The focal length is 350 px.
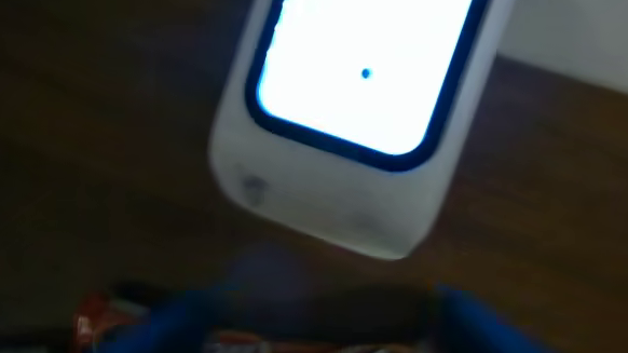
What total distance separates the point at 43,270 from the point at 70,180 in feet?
0.157

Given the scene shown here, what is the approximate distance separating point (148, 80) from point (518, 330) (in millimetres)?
242

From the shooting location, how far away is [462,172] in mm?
188

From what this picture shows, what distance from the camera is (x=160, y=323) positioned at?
7.0 cm

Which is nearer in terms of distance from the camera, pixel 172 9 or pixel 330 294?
pixel 330 294

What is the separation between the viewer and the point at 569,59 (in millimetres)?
200

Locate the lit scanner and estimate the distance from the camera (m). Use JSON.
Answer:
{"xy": [368, 98], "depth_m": 0.125}

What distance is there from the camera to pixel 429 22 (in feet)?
0.402

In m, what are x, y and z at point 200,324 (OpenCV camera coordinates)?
(-0.029, 0.038, 0.090)

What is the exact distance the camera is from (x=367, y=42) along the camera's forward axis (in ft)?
0.411

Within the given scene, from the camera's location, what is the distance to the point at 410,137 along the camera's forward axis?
0.123m

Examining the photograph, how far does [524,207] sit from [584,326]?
0.198 feet

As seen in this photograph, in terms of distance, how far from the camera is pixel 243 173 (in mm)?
143

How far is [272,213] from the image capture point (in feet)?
0.567

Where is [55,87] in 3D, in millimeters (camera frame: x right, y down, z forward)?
(-157, -54, 213)

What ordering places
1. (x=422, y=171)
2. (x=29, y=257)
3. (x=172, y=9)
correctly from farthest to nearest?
1. (x=172, y=9)
2. (x=29, y=257)
3. (x=422, y=171)

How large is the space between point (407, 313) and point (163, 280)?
0.122 meters

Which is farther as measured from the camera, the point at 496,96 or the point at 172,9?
the point at 172,9
